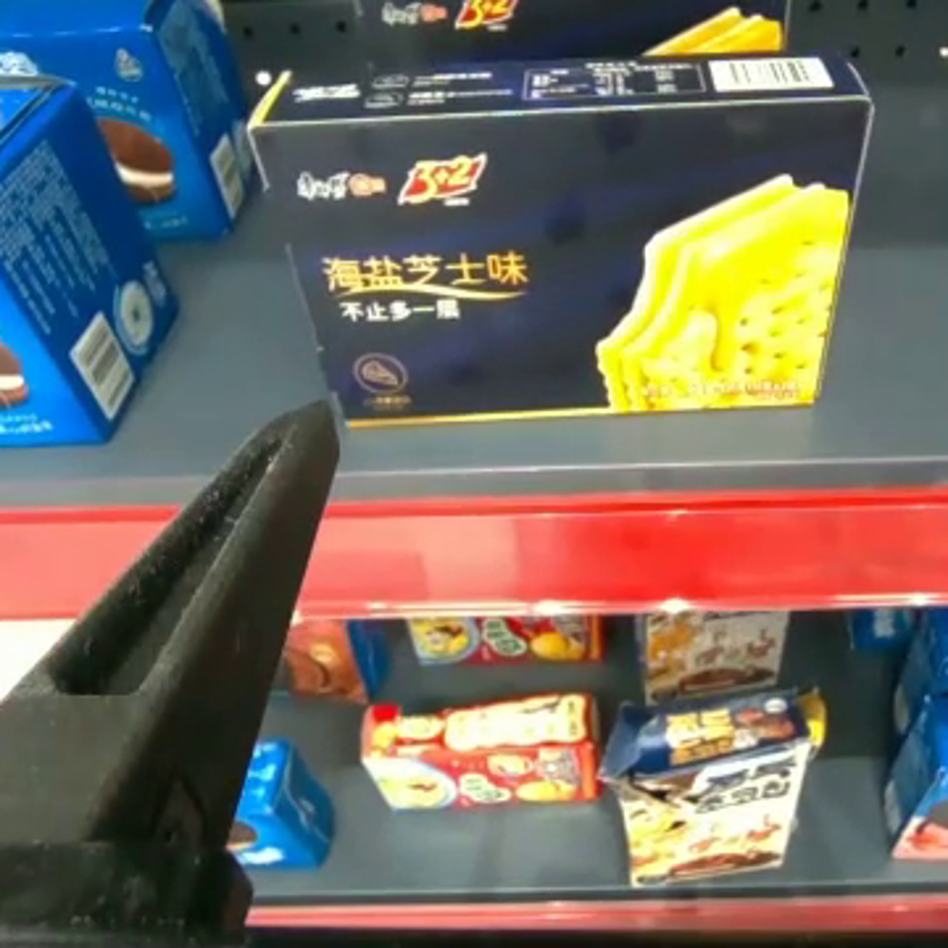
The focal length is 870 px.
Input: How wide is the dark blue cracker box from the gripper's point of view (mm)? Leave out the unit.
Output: 108
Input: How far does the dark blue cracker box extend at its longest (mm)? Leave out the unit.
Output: 163
